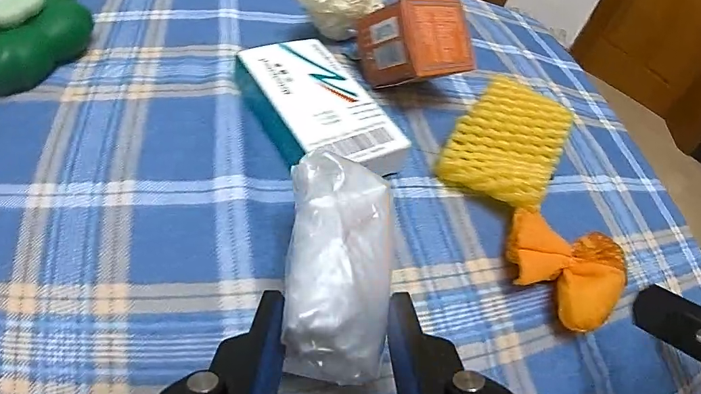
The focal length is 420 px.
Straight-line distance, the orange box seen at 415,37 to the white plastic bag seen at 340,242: 132 millimetres.
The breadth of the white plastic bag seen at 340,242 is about 31 millimetres.
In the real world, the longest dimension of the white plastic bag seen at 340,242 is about 72 millimetres.
